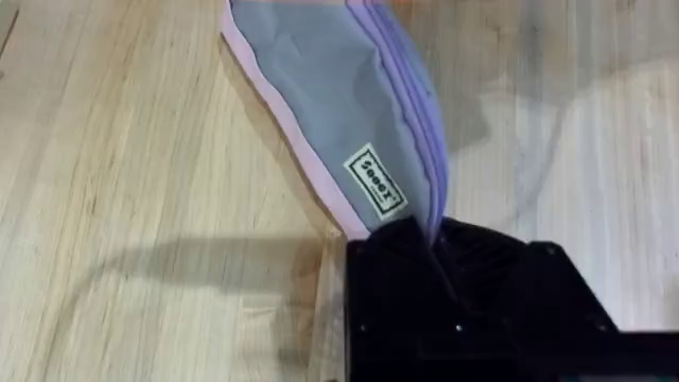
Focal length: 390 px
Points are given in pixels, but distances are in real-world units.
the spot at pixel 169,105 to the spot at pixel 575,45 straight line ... 33.1 cm
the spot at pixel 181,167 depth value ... 25.5 cm
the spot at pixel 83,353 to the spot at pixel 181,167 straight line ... 12.3 cm
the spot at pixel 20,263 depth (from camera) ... 22.8 cm
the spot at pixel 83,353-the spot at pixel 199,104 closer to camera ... The spot at pixel 83,353
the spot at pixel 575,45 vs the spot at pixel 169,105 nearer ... The spot at pixel 169,105
